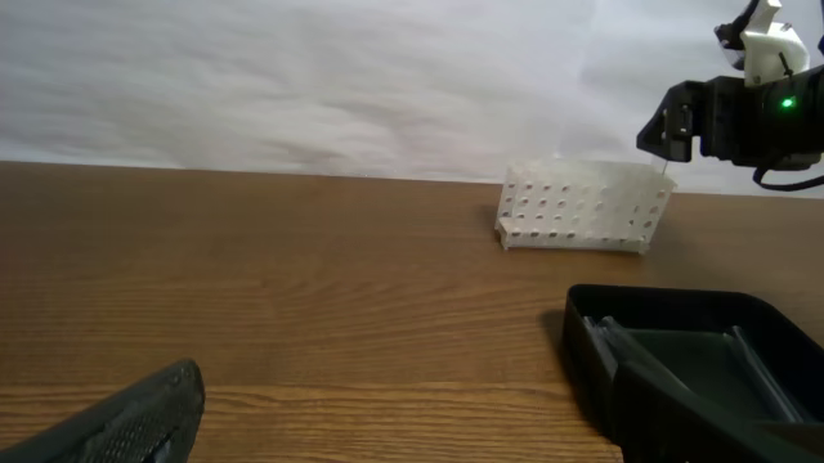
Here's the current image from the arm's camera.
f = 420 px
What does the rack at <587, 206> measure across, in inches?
4.1 in.
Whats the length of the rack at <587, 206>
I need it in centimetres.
18.7 cm.
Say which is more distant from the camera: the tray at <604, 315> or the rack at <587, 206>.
The rack.
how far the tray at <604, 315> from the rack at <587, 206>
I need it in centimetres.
14.5 cm.
